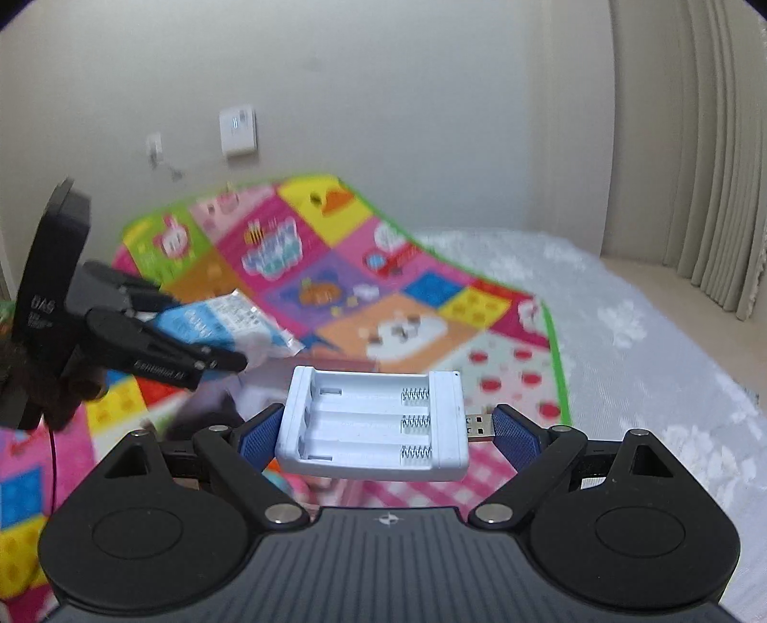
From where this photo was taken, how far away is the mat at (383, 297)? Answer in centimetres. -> I'd estimate 67.0 centimetres.
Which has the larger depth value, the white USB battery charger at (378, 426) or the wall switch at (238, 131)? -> Probably the wall switch.
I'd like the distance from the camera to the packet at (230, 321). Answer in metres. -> I'd say 0.277 metres.
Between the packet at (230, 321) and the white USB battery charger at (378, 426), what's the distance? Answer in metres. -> It comes to 0.203 metres.
